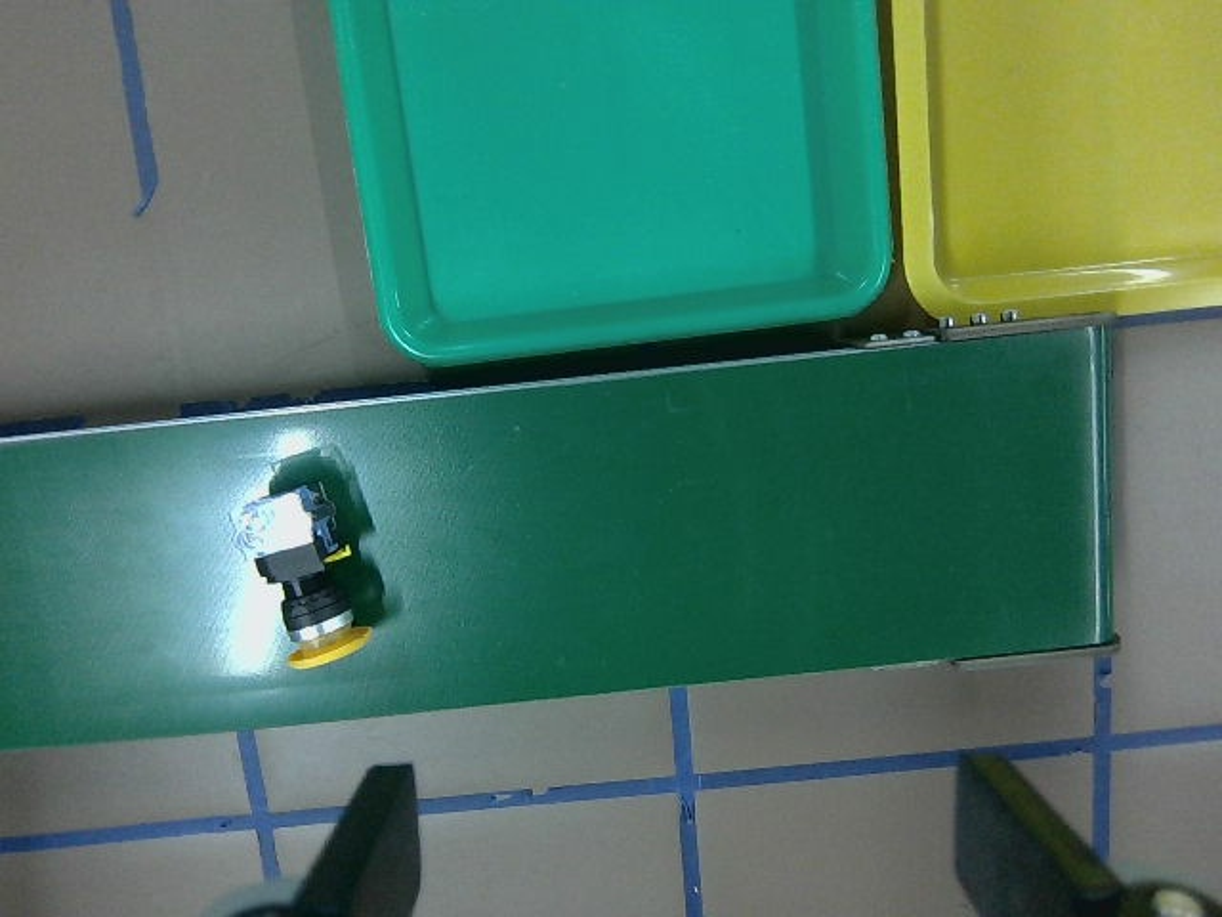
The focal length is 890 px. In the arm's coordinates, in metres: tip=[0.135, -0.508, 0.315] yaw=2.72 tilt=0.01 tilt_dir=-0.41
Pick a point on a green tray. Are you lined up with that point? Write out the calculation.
Green tray: pixel (592, 172)
Spot straight below the gripper: (645, 523)
Offset right in the image ≈ -0.022 m
Offset up in the image ≈ 0.170 m
Image right, in the arm's axes = (cos(yaw), sin(yaw)) = (cos(2.72), sin(2.72)) = (-0.912, 0.409)
Image up, in the arm's axes = (-sin(yaw), cos(yaw)) = (-0.409, -0.912)
Move = offset right × image right + offset up × image up = -0.022 × (-0.912, 0.409) + 0.170 × (-0.409, -0.912) = (-0.049, -0.164) m
Goal = tip + move = (0.135, -0.508) + (-0.049, -0.164) = (0.086, -0.672) m
Distance to move = √((-0.049)² + (-0.164)²) = 0.171 m
Lined up (within 0.02 m)? 0.171 ≥ 0.02, so no
